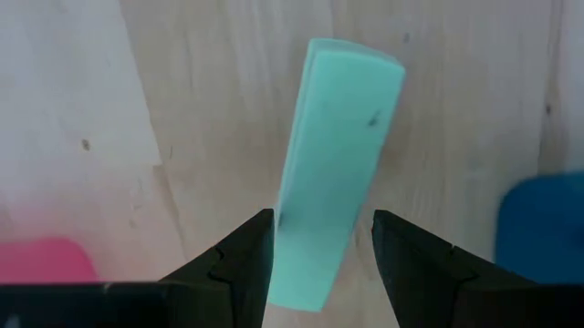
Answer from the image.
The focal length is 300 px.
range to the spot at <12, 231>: 0.157 meters
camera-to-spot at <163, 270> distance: 0.161 meters
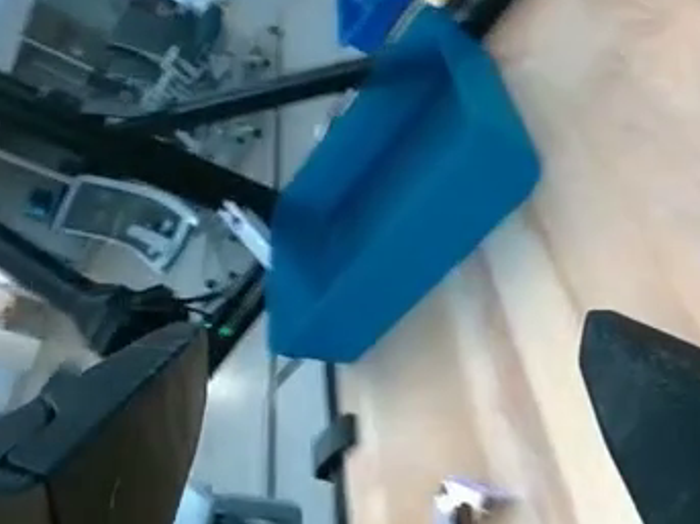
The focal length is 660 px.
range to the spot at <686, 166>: 0.329 meters
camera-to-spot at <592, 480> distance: 0.317 meters
